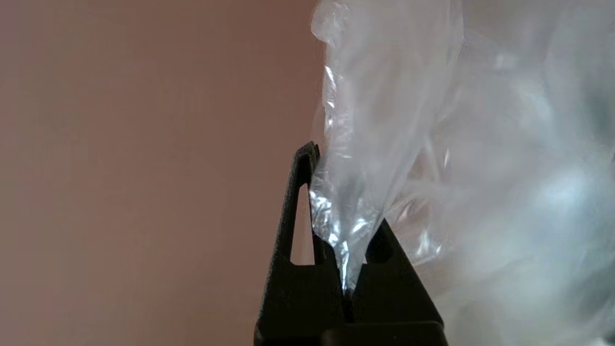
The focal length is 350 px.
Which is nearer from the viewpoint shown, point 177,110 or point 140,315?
point 140,315

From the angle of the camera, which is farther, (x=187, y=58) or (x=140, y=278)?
(x=187, y=58)

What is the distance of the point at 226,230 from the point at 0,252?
0.351 m

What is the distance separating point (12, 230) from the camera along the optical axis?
1.814ft

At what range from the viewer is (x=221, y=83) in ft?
2.205

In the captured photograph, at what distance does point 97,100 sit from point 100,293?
362 mm

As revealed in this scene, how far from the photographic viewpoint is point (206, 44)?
2.197 ft

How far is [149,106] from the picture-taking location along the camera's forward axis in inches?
26.09

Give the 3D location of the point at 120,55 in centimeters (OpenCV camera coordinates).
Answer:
(-36.3, -22.8, 66.2)

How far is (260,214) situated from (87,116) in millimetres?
385

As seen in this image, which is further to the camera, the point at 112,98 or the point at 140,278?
the point at 112,98

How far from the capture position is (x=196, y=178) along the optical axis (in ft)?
2.134

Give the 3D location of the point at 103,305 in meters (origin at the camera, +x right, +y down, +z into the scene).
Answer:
(-0.321, 0.208, 0.537)

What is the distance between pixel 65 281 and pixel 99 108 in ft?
1.057

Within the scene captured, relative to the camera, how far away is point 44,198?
60.4 cm

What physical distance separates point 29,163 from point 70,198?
10.9cm

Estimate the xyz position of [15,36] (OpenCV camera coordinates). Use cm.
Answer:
(-55.3, -25.8, 63.8)

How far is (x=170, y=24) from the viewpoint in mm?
667

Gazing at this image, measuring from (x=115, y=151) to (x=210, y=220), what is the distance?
232 mm

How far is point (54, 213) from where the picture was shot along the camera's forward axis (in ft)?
1.956

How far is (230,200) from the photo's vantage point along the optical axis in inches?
26.02
